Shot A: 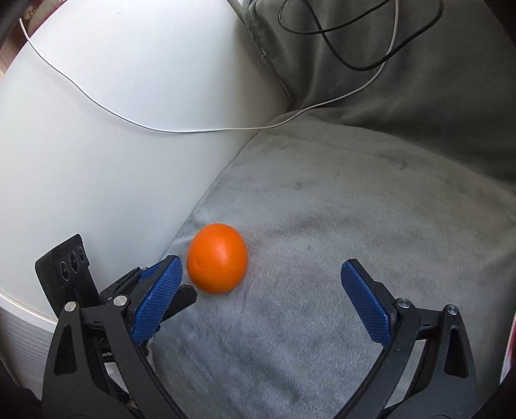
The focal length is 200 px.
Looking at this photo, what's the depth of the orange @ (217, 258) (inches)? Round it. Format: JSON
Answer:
{"result_in": 7}
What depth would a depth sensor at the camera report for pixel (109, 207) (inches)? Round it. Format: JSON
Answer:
{"result_in": 8}
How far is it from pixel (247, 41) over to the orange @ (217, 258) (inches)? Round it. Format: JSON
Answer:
{"result_in": 12}
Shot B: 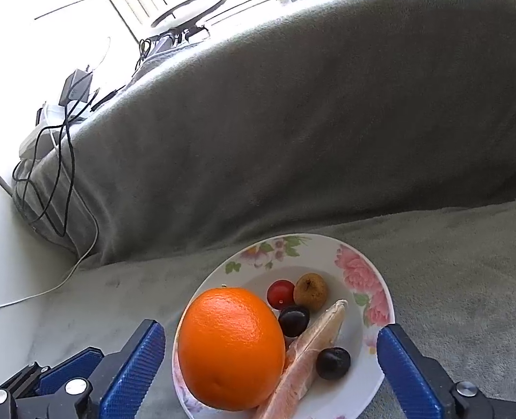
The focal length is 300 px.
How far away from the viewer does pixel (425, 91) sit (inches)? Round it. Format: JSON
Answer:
{"result_in": 8}
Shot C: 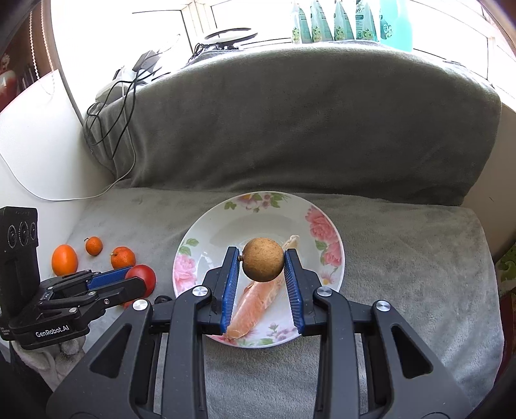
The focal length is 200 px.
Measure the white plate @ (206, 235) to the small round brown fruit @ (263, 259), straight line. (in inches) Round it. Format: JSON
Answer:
{"result_in": 6}
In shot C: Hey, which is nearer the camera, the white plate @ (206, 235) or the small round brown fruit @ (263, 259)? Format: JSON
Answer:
{"result": "small round brown fruit"}
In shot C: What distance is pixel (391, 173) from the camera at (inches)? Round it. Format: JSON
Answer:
{"result_in": 9}
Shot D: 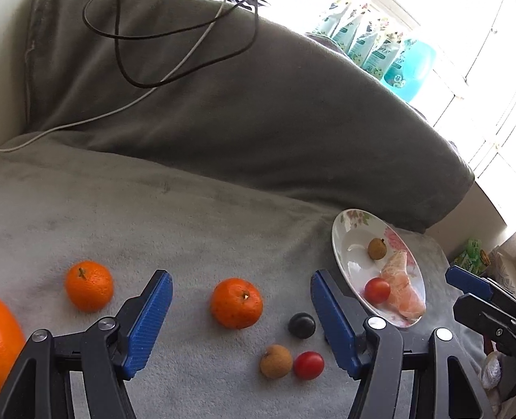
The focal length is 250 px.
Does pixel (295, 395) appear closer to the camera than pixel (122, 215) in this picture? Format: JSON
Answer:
{"result": true}
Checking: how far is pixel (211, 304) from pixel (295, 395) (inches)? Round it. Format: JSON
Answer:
{"result_in": 4}
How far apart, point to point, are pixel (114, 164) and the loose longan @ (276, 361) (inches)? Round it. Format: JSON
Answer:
{"result_in": 10}
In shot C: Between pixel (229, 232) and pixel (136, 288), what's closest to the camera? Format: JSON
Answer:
{"result": "pixel (136, 288)"}
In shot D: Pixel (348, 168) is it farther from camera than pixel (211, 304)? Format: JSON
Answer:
{"result": true}
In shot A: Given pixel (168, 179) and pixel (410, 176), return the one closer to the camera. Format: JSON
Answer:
{"result": "pixel (410, 176)"}
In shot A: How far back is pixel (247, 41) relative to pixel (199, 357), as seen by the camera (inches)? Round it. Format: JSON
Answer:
{"result_in": 2}
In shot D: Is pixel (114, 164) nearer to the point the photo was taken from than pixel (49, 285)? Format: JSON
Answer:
{"result": false}
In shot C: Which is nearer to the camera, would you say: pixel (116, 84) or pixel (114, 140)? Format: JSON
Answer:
{"result": "pixel (116, 84)"}
